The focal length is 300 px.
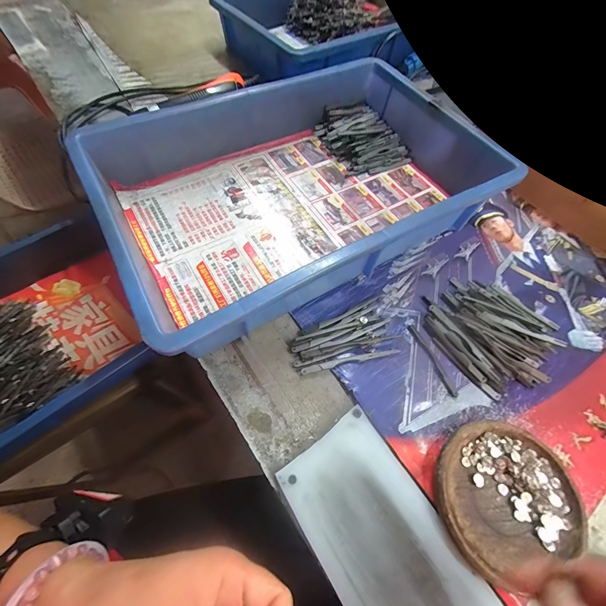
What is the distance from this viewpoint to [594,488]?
0.26 m

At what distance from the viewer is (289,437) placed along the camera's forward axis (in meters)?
0.26

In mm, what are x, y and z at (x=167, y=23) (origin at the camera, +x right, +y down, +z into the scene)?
(-311, -641, 683)

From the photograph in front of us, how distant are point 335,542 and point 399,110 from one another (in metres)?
0.52

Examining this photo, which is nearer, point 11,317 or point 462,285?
point 462,285

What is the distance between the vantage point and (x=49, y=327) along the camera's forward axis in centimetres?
47.3

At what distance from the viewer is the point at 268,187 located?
40.4cm

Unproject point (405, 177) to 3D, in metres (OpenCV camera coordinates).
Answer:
(0.150, -0.184, 0.435)

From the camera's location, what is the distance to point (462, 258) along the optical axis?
374mm

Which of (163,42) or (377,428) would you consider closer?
(377,428)

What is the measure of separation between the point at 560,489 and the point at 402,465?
0.13 metres

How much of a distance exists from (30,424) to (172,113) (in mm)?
408

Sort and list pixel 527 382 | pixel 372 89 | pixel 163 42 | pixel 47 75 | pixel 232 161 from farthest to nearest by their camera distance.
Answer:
pixel 163 42 → pixel 47 75 → pixel 372 89 → pixel 232 161 → pixel 527 382

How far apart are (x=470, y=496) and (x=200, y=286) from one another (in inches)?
12.37

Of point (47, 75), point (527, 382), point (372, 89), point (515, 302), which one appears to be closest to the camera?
point (527, 382)

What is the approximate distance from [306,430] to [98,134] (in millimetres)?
388

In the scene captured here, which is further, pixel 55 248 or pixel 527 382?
pixel 55 248

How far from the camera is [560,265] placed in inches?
14.84

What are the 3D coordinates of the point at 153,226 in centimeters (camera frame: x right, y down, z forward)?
(-18.1, -9.3, 36.0)

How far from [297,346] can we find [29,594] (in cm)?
23.6

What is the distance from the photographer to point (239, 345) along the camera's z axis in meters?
0.30

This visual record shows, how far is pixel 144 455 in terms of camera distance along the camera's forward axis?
73.8cm

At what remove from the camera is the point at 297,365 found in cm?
28.8
